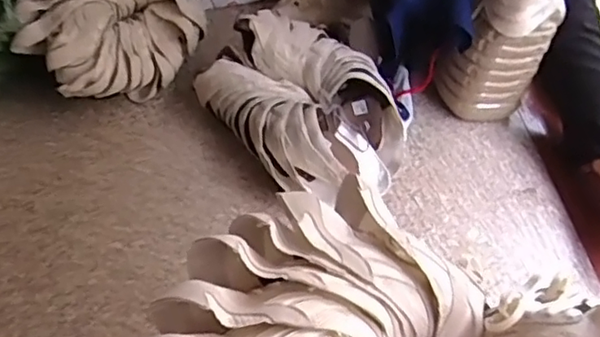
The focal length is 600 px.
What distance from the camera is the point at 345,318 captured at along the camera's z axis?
51.1cm

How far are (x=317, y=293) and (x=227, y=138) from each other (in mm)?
757

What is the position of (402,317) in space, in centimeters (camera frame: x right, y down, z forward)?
(9.2, 13.4, 54.1)

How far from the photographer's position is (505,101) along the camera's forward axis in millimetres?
1353

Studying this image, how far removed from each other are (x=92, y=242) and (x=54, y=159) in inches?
9.12

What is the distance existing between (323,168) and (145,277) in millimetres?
363

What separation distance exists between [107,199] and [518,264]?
760 mm

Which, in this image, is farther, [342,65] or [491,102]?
[491,102]

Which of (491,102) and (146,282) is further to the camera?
(491,102)

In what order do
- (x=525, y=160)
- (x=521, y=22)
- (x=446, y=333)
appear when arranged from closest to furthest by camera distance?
1. (x=446, y=333)
2. (x=521, y=22)
3. (x=525, y=160)

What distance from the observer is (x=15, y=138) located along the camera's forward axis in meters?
1.19

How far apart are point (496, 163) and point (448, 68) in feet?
0.77

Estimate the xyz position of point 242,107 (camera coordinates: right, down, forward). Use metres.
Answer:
(-0.113, -0.119, 1.174)

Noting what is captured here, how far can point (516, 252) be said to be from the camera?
1.11 metres

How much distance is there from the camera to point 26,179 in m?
1.11

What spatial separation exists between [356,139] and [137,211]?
43.5 centimetres

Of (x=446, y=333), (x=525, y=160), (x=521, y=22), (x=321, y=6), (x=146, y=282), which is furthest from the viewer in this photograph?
(x=321, y=6)

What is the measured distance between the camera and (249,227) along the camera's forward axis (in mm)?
584

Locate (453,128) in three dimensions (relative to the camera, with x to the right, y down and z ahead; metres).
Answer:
(0.347, -0.091, 1.360)

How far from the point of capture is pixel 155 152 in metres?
1.21

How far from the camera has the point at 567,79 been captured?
1282 millimetres

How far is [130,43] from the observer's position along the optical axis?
123.2 centimetres
